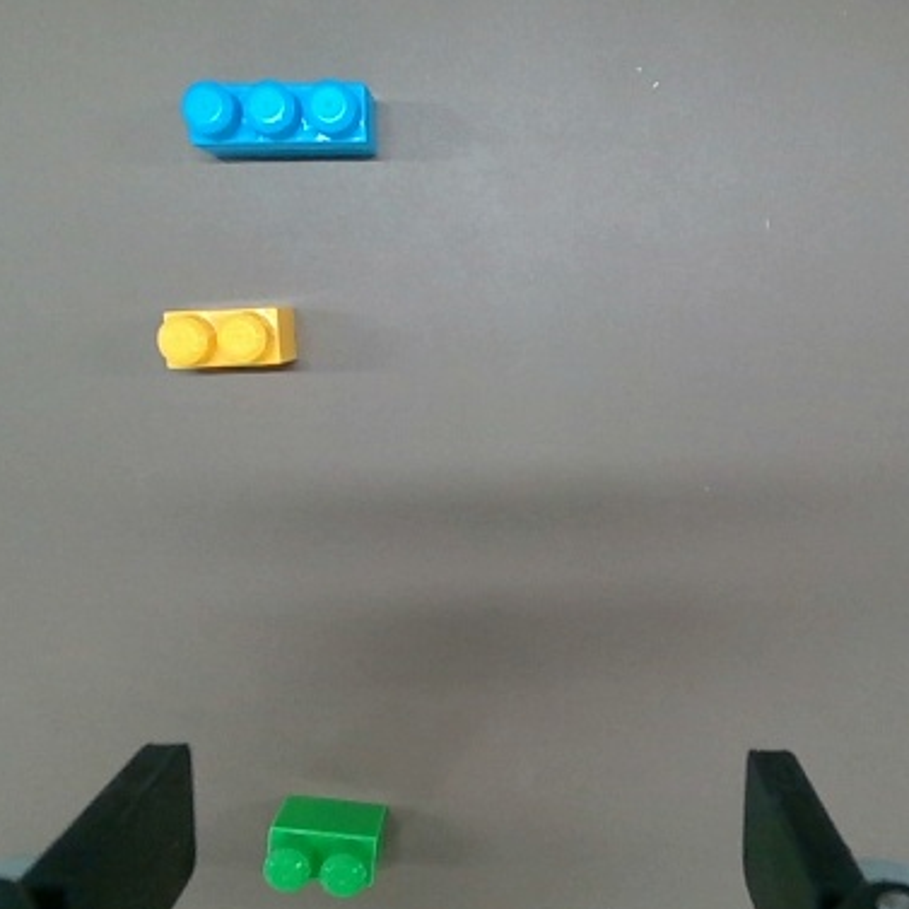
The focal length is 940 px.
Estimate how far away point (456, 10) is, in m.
0.526
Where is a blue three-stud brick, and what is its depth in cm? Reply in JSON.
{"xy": [278, 116], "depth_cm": 48.2}
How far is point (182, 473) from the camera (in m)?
0.551
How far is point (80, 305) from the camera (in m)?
0.540
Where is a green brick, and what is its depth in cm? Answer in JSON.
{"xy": [329, 847], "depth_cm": 53.4}
